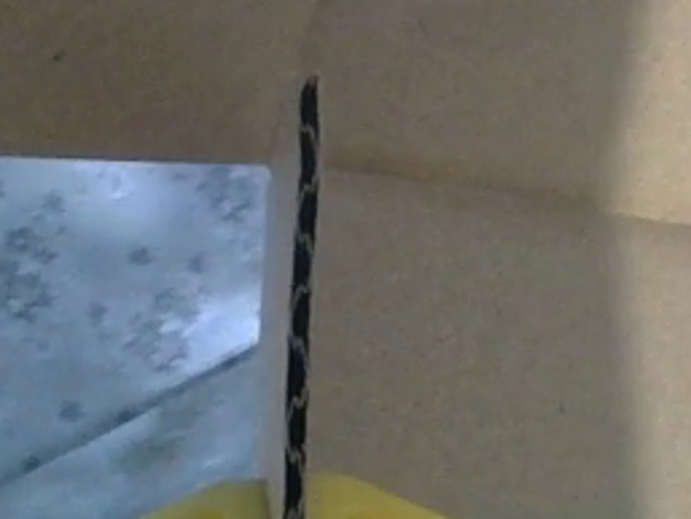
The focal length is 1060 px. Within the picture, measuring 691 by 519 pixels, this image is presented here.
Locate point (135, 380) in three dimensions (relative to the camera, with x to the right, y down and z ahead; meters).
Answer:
(-0.109, 0.062, 0.547)

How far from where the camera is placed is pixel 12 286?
0.489m

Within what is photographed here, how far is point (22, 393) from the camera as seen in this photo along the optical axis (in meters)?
0.513

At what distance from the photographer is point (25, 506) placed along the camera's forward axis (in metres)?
0.501

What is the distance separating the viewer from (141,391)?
552 mm

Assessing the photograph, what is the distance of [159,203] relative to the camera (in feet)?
1.695

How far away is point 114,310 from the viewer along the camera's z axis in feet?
1.720

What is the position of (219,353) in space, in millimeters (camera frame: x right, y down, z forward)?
(-68, 50, 572)

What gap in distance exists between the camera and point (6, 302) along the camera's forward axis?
0.490 meters

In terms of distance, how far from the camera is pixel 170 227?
525 millimetres

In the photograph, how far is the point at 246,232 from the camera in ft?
1.812

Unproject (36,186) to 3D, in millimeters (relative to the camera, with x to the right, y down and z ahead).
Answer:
(-143, -33, 477)
